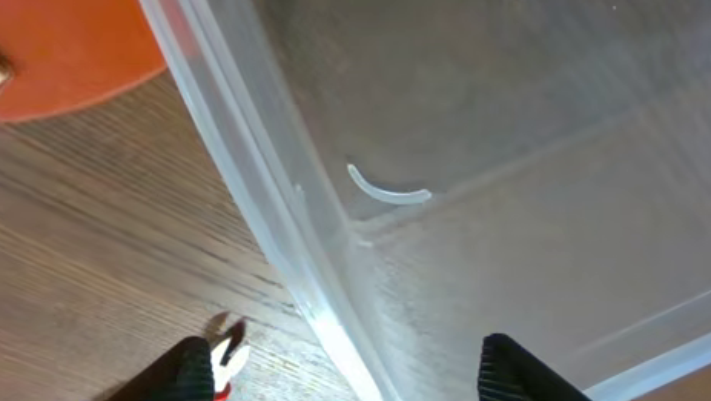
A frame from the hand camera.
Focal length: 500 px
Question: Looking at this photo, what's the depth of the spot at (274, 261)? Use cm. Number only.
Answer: 21.0

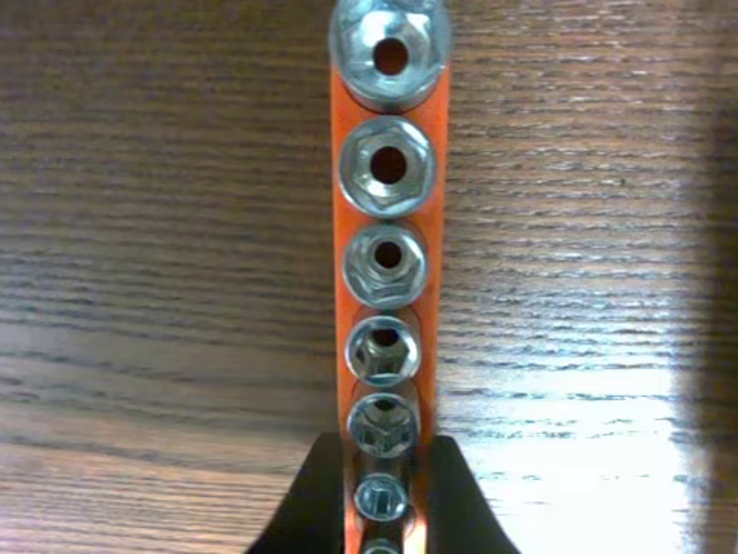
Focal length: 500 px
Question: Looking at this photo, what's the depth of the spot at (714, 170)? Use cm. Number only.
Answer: 8.5

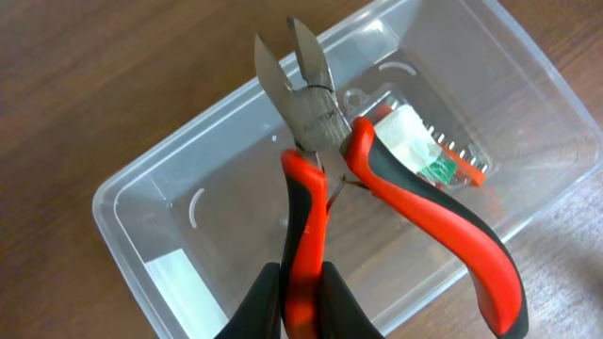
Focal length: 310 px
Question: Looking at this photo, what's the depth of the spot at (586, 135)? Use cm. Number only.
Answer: 21.2

